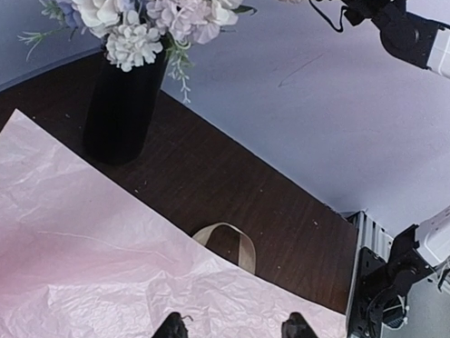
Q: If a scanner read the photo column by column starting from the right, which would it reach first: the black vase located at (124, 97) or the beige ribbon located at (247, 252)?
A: The beige ribbon.
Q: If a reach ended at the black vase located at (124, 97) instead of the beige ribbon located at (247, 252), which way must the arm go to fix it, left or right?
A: Right.
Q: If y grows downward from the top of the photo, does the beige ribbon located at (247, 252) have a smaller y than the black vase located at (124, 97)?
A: No.
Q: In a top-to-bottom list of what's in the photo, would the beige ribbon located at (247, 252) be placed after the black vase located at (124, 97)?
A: Yes.
